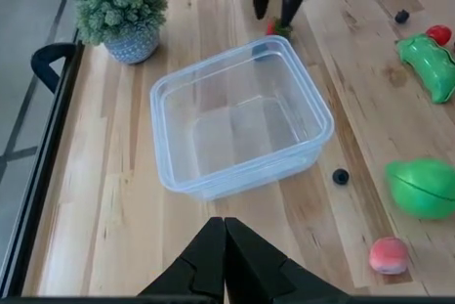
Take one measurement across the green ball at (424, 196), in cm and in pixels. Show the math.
Real size ≈ 4.8 cm
Edges: (424, 158), (424, 218)
Size in the image = 218 - 158 = 60 px
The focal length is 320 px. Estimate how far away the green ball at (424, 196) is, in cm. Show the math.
Depth = focal length · real size / size in the image = 320 · 4.8 / 60 = 25.6 cm
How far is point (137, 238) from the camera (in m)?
0.354
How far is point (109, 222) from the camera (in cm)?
37.8
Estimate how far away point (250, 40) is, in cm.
47.0
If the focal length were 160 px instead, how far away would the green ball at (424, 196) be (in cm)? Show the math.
Depth = focal length · real size / size in the image = 160 · 4.8 / 60 = 12.8 cm
